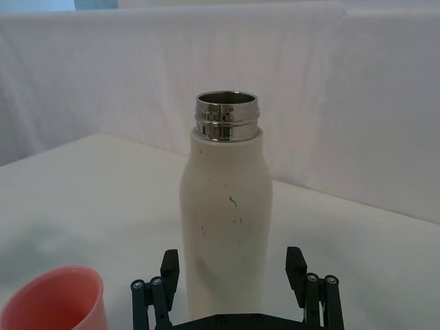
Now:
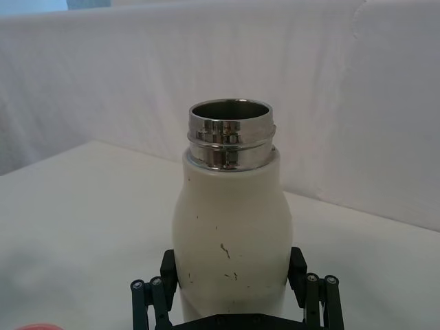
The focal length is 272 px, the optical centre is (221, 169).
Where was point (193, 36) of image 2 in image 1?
[196, 37]
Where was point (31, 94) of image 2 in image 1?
[39, 87]
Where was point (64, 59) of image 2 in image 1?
[73, 55]
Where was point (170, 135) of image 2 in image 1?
[172, 127]
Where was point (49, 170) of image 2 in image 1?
[58, 158]
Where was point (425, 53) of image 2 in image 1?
[394, 60]
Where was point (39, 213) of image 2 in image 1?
[52, 195]
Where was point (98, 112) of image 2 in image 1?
[104, 105]
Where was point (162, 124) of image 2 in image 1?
[165, 117]
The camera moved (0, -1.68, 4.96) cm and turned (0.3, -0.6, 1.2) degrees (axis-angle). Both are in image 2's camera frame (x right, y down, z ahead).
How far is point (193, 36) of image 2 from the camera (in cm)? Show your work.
Same point in image 1: (196, 37)
Lens distortion: small
With the camera's turn undone = (196, 37) rotated by (-0.3, 0.6, -1.2) degrees = (196, 39)
Disparity in x = 196 − 193 = 3 px, too small to triangulate
Depth by eye ≈ 43.0 cm
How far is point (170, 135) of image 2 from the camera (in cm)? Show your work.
Same point in image 1: (172, 127)
Lens distortion: small
With the camera's turn undone = (172, 127) rotated by (-0.3, 0.6, -1.2) degrees = (174, 130)
Disparity in y = 130 − 135 = -5 px, too small to triangulate
Depth by eye ≈ 56.5 cm
